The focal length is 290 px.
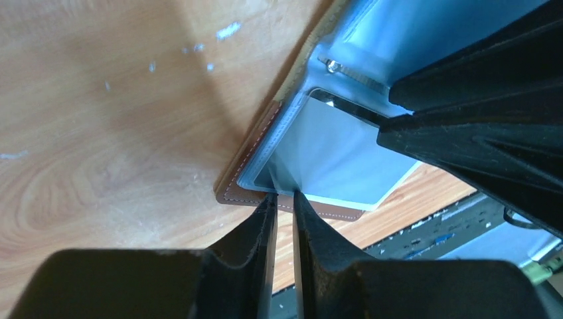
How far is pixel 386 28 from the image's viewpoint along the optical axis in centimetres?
10.1

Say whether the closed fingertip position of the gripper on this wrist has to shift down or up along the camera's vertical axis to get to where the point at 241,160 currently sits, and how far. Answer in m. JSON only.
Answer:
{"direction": "up", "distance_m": 0.018}

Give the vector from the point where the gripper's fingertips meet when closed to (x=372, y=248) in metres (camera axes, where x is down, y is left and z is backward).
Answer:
(0.060, -0.079, -0.109)

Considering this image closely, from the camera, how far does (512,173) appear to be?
101 mm

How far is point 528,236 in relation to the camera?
479mm

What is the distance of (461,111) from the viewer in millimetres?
89

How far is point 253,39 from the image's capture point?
0.096 meters

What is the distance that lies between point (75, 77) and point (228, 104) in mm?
47

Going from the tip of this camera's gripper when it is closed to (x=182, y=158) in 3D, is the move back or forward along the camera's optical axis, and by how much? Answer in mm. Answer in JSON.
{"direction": "back", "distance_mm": 33}

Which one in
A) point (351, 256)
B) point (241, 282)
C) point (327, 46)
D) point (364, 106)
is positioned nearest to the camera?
point (241, 282)

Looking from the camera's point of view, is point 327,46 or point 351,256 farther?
point 327,46

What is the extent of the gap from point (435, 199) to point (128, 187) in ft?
0.751

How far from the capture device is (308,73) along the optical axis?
106 millimetres

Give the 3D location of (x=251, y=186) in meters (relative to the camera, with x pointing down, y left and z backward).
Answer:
(0.011, 0.017, -0.137)

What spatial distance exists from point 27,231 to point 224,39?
0.350ft

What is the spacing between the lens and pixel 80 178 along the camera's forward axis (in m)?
0.105

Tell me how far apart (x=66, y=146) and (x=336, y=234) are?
9.4cm

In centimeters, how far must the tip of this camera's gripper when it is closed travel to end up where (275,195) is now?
1.1

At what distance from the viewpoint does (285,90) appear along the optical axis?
4.37 inches

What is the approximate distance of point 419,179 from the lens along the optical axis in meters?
0.208

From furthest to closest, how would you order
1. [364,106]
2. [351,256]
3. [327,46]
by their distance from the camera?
[364,106], [327,46], [351,256]

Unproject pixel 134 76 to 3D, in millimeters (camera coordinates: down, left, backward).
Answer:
(-27, 48, -89)

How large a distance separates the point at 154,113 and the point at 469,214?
1.036ft

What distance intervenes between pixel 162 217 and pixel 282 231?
7.5 cm

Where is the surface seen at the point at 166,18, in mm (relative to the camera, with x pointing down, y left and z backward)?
(-42, 35, -83)

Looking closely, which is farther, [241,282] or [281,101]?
[281,101]

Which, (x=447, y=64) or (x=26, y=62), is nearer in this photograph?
(x=26, y=62)
